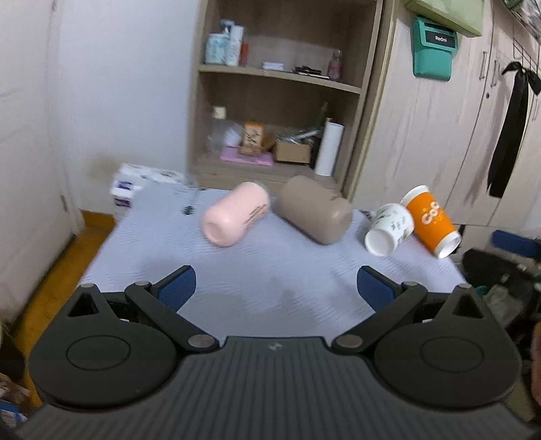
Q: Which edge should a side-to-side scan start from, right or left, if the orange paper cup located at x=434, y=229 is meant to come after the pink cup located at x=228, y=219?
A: left
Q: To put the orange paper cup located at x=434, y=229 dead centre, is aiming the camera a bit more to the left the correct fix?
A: no
